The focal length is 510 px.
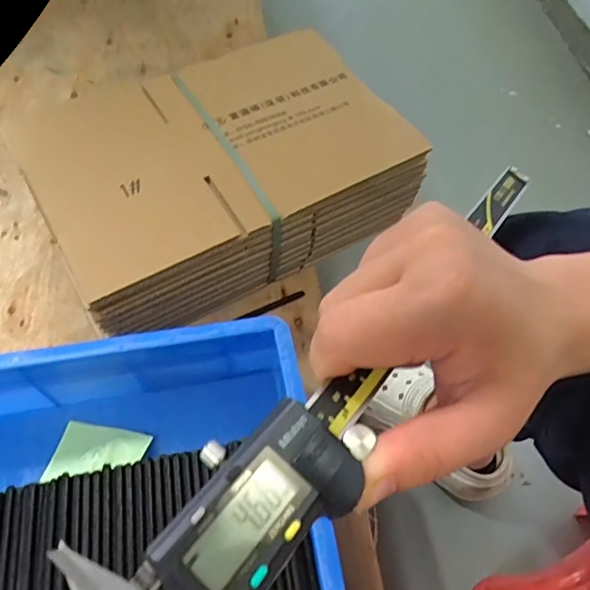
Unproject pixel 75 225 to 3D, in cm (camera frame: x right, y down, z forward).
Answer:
(-22.5, -7.2, 52.8)

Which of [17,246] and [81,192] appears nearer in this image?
[81,192]

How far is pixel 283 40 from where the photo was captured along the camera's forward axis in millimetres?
670

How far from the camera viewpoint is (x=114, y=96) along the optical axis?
0.631 metres

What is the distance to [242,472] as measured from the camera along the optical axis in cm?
13.6

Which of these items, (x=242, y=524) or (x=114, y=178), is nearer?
(x=242, y=524)

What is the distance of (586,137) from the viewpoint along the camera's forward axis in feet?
3.488

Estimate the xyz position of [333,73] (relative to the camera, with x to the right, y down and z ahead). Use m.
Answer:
(0.052, -0.294, 0.676)

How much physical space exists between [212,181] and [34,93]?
1.522 ft

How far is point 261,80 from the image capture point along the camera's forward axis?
28.13 inches

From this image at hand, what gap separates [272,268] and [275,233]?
0.068 meters

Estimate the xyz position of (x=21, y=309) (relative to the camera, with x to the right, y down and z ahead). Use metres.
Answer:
(-0.337, 0.017, 0.634)

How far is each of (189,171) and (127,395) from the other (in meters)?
0.252

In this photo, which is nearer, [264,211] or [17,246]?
[264,211]

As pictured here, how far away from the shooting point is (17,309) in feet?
2.080

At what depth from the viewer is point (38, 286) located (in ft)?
2.137

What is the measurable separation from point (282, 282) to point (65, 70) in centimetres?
56.8

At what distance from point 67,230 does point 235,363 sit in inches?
8.61

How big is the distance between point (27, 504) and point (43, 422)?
4.73 inches

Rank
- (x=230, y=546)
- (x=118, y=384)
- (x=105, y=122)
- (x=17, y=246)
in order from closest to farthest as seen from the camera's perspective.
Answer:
(x=230, y=546) → (x=118, y=384) → (x=105, y=122) → (x=17, y=246)

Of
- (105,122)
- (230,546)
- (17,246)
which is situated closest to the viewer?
(230,546)

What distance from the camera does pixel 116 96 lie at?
0.632m

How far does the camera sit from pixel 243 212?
55.2cm
